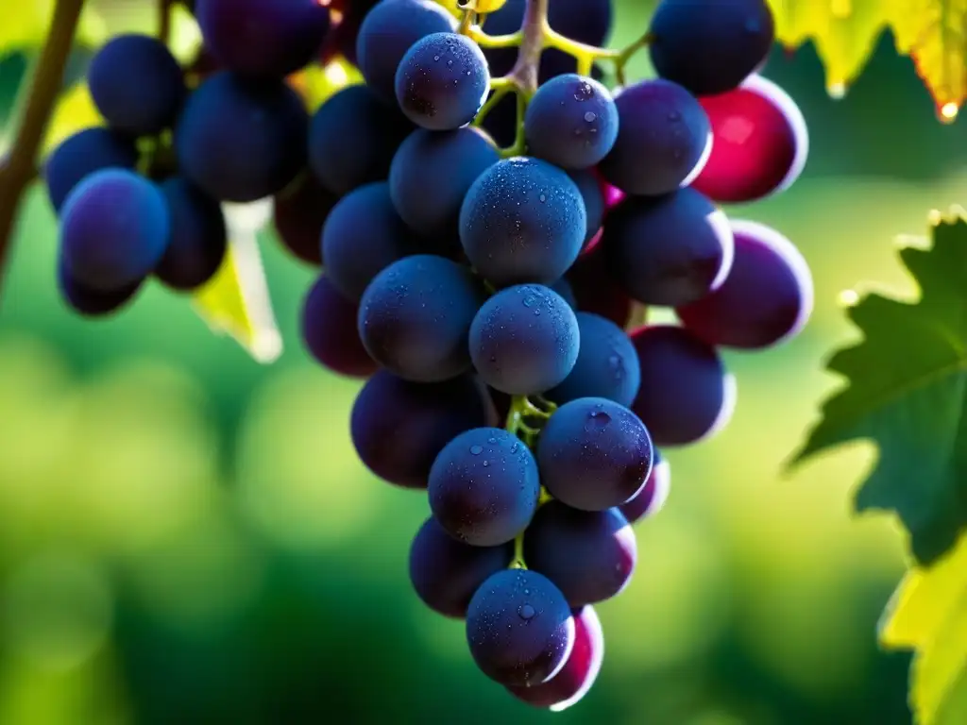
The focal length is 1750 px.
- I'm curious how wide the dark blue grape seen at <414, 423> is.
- 1.8 cm.
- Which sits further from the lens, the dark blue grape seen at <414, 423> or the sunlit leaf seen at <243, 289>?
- The sunlit leaf.
